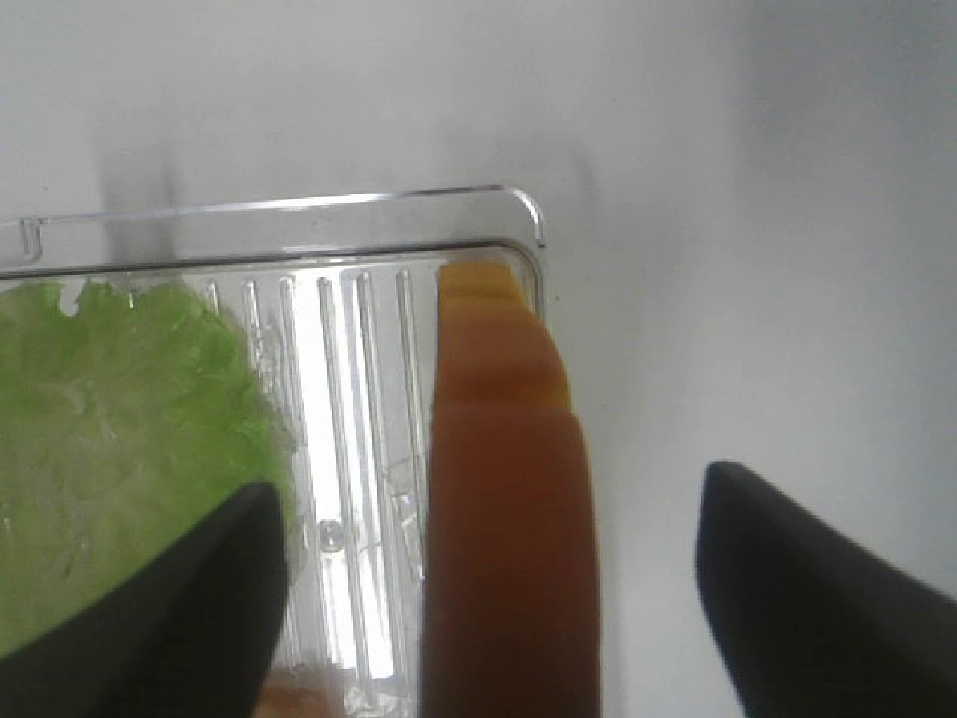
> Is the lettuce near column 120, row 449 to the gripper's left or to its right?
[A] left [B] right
A
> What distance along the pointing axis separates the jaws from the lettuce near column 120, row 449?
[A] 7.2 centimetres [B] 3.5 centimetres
A
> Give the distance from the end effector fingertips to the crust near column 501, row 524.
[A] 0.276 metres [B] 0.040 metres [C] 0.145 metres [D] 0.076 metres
B
